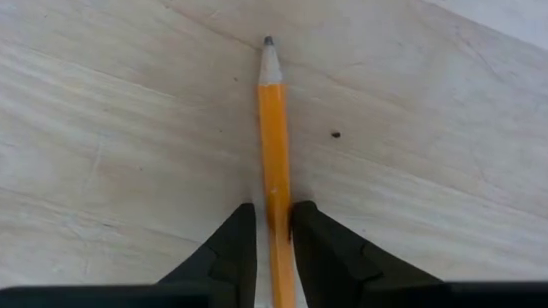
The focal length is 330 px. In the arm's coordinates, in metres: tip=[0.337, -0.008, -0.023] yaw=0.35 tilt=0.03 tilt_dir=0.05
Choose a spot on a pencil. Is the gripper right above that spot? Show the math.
Pencil: pixel (270, 83)
Where the gripper would land: (270, 211)
Gap right in the picture ≈ -0.002 m
Gap up in the picture ≈ 0.044 m
Picture right, in the arm's axes = (cos(yaw), sin(yaw)) = (cos(0.35), sin(0.35)) = (0.939, 0.343)
Picture up, in the arm's axes = (-sin(yaw), cos(yaw)) = (-0.343, 0.939)
Move = gap right × picture right + gap up × picture up = -0.002 × (0.939, 0.343) + 0.044 × (-0.343, 0.939) = (-0.017, 0.041) m
Target = tip + move = (0.337, -0.008) + (-0.017, 0.041) = (0.320, 0.033) m
Length of the move = √((-0.017)² + 0.041²) = 0.044 m
Lined up (within 0.02 m)? 0.044 ≥ 0.02, so no
